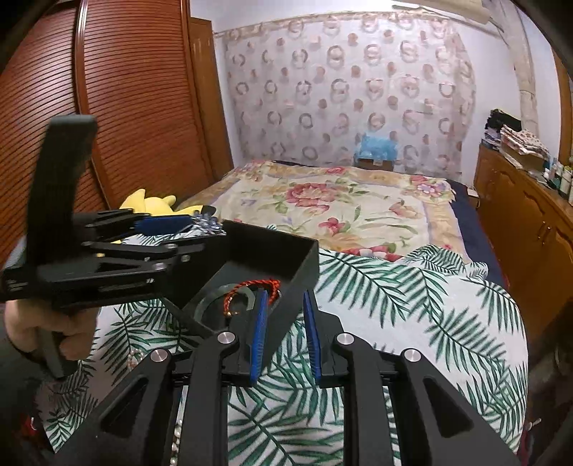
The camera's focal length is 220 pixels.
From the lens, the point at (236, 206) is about 103 cm away.
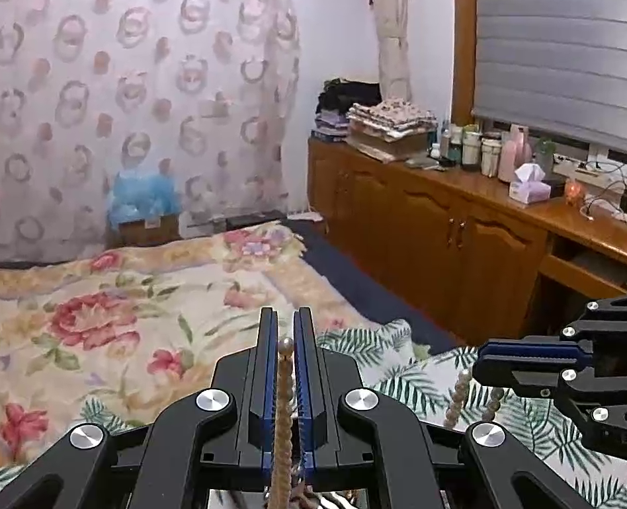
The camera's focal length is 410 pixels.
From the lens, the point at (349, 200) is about 214 cm away.
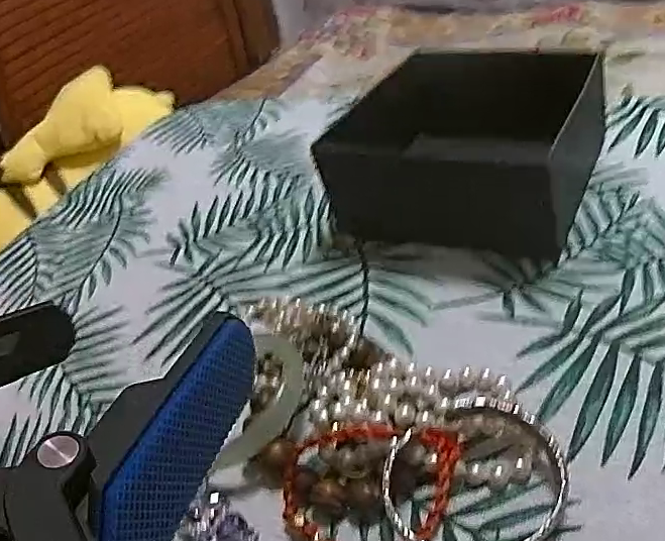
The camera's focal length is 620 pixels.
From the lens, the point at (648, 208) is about 29 cm away.
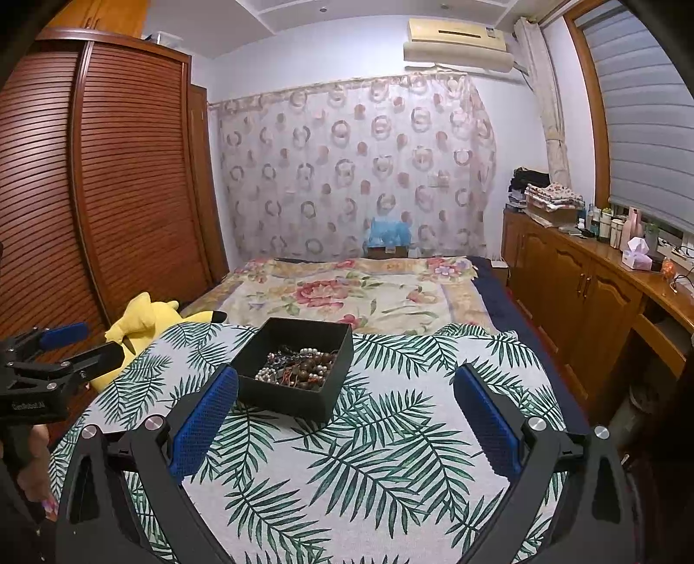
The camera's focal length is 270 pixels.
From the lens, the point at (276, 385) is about 27 cm away.
